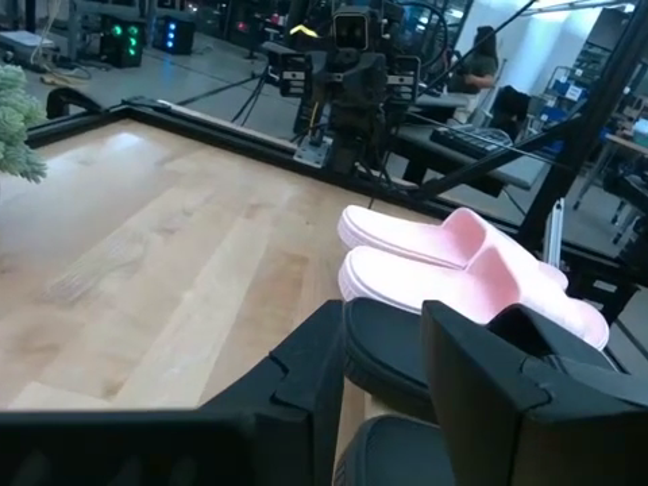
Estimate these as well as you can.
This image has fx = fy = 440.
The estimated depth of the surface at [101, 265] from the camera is 379 mm.
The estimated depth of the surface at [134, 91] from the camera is 3435 mm.
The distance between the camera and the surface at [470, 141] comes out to 1081 mm.
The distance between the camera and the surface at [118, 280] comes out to 367 mm.
